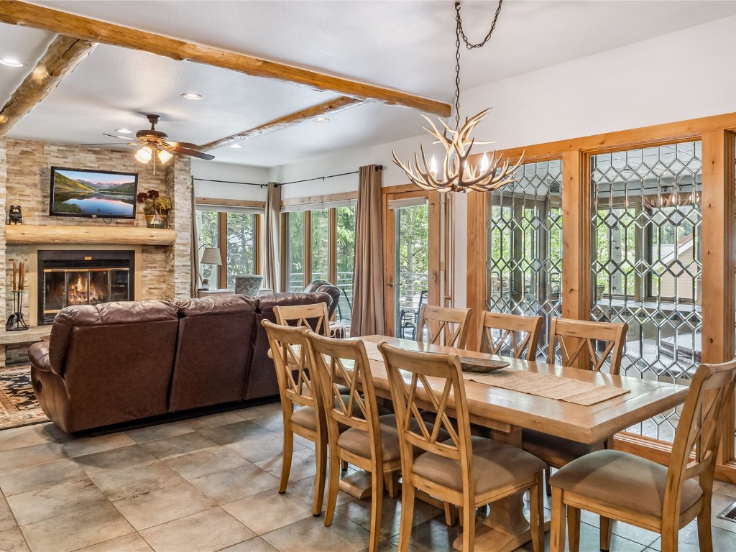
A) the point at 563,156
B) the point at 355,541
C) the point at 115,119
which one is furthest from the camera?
the point at 115,119

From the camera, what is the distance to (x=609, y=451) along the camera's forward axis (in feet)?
7.36

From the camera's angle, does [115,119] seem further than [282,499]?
Yes

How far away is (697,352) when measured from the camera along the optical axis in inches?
131

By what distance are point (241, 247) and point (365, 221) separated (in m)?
2.90

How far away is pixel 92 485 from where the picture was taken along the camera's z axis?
10.0ft

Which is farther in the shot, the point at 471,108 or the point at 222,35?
the point at 471,108

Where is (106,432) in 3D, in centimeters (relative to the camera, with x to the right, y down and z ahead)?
(-189, 113, 391)

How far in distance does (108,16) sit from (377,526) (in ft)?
10.4

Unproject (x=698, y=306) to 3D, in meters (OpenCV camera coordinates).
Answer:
(2.08, 0.19, 3.32)

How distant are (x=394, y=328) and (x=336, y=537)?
447cm

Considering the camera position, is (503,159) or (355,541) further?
(503,159)

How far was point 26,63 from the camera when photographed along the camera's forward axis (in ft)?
13.1

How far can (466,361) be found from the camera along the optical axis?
9.05 feet

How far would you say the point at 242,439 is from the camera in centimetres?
379

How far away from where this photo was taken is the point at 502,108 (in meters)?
4.32

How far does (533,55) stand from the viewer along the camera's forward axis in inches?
147

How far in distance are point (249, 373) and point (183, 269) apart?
12.5 ft

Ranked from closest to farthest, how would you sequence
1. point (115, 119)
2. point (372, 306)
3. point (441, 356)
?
point (441, 356) < point (115, 119) < point (372, 306)

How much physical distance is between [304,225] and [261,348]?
462 centimetres

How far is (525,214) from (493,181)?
60.6 inches

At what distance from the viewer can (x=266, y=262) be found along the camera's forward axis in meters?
8.95

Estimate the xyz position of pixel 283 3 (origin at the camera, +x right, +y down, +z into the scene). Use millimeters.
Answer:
(-464, -1498, 2962)
